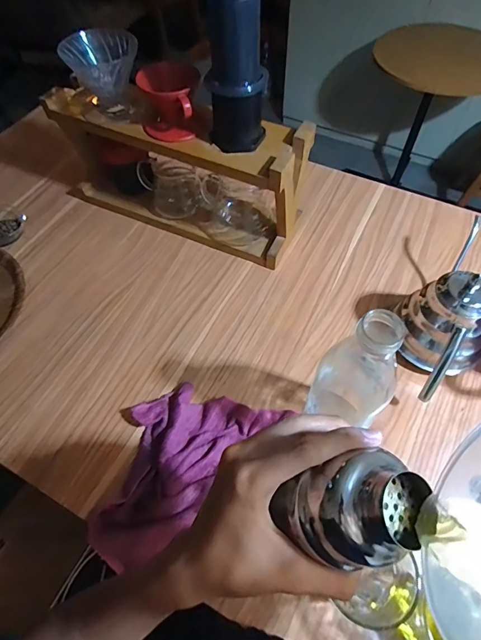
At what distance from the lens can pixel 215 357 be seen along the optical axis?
2.035 ft

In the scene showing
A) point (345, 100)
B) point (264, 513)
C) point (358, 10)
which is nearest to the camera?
point (264, 513)

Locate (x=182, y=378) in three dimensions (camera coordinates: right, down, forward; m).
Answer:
(-0.090, 0.092, 0.602)

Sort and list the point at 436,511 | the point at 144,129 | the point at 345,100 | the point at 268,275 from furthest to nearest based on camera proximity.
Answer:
the point at 345,100, the point at 268,275, the point at 144,129, the point at 436,511

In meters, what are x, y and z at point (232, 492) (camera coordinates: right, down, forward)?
(-0.005, 0.111, 0.248)

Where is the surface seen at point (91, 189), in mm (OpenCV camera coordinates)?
(-308, -271, 799)

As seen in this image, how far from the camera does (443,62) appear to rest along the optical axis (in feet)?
6.398

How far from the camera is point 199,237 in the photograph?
0.740 m

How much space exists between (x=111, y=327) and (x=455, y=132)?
7.650 feet

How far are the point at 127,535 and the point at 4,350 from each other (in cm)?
36.4

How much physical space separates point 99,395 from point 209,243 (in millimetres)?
338

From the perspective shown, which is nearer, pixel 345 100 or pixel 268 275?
pixel 268 275

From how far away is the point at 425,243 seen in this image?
73.8cm

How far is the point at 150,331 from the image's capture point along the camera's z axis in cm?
64.7

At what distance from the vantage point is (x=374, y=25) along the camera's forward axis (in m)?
2.037

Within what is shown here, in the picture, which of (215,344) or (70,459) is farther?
(215,344)

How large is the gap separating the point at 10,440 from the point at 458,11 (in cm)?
245.5

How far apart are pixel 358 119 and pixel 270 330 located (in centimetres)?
228.2

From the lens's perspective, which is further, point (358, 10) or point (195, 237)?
point (358, 10)

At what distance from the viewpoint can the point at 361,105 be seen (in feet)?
7.693

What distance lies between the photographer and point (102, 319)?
66.6 cm

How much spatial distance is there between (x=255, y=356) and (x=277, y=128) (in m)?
0.357

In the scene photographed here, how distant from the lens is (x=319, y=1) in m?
2.047
